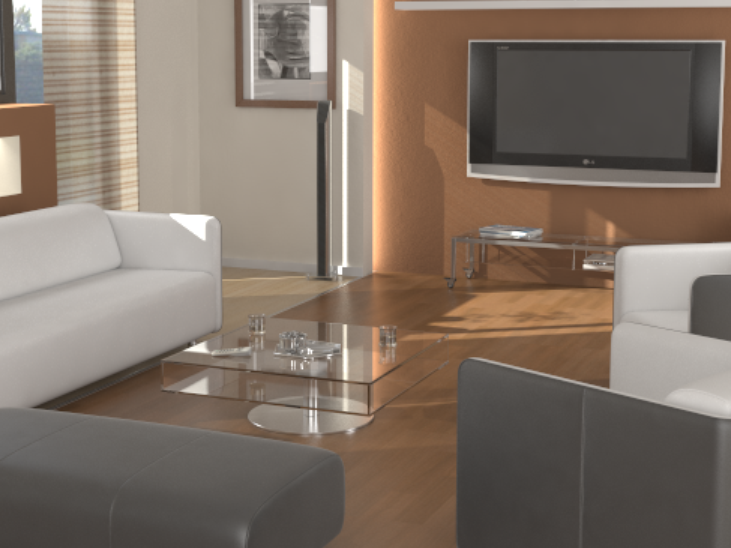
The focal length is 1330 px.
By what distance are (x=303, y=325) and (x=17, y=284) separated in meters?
1.39

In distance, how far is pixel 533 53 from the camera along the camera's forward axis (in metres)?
8.32

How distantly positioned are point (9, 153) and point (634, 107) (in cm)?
372

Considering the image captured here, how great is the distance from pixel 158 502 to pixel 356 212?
5.26 meters

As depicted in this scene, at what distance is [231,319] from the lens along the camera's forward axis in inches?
295

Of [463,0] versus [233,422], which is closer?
[233,422]

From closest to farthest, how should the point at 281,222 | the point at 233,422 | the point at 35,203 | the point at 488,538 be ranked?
the point at 488,538 → the point at 233,422 → the point at 35,203 → the point at 281,222

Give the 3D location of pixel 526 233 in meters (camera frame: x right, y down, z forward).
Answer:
(0.99, -0.25, 8.23)

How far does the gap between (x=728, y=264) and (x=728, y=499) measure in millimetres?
2858

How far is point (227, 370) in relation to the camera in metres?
5.63

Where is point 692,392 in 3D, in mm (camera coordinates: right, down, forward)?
(818, 295, 3360)

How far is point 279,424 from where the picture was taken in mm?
5451

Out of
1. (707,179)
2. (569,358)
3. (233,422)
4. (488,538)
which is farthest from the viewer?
(707,179)

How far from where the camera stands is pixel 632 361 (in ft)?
14.0

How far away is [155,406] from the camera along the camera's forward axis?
18.8 ft

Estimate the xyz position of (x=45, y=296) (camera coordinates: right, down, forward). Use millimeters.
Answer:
(-1492, 104, 6201)

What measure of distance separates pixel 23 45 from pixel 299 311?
2229 mm

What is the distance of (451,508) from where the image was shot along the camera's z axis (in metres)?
4.53

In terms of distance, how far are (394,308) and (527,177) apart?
137 cm

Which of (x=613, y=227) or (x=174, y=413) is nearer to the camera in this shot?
(x=174, y=413)

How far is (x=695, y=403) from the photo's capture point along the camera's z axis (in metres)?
3.35

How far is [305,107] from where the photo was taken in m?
8.77

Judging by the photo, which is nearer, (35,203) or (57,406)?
(57,406)
